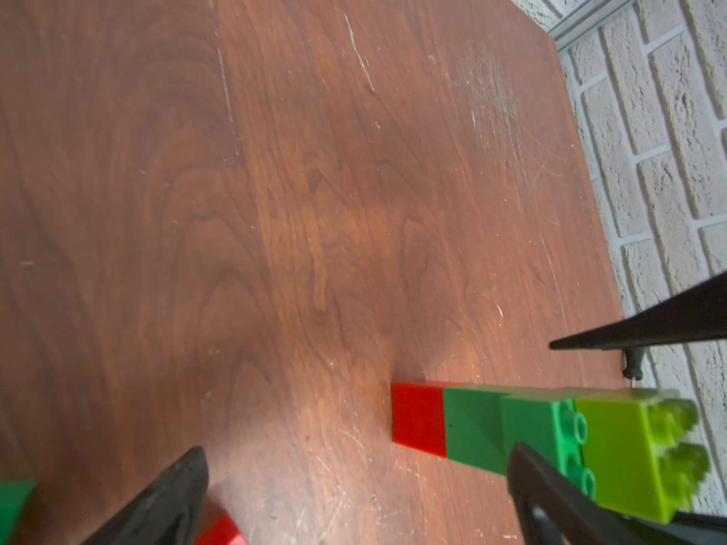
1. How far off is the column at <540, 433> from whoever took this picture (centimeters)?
10.2 cm
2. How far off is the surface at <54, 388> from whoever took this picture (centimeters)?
9.8 cm
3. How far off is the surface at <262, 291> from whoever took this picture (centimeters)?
14.5 cm
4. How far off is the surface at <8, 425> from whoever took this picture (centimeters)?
9.0 cm
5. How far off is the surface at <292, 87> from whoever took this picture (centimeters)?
18.0 cm
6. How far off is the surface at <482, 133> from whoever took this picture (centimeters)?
31.3 cm
